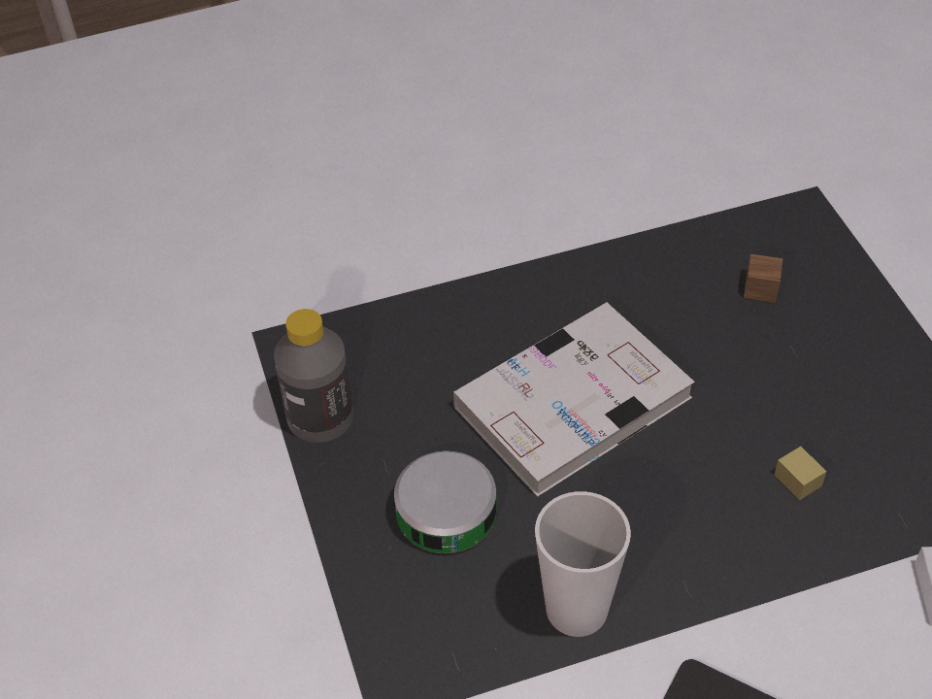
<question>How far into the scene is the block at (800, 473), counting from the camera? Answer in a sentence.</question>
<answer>The camera is 113.6 centimetres from the block at (800, 473).</answer>
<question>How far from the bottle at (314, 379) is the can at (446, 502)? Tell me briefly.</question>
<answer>About 15.1 centimetres, straight-line.</answer>
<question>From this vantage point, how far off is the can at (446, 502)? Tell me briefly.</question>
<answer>111.0 centimetres from the camera.</answer>
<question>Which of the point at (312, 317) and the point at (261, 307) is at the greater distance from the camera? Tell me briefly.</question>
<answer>The point at (261, 307).</answer>
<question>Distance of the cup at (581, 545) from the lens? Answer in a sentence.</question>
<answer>The camera is 105.8 centimetres from the cup at (581, 545).</answer>
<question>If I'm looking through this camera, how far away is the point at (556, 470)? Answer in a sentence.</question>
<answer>It's 114.8 centimetres away.</answer>
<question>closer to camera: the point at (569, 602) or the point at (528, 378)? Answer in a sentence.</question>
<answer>Pretty sure it's the point at (569, 602).</answer>
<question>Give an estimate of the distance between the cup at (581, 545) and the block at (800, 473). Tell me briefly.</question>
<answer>Roughly 21.2 centimetres.</answer>
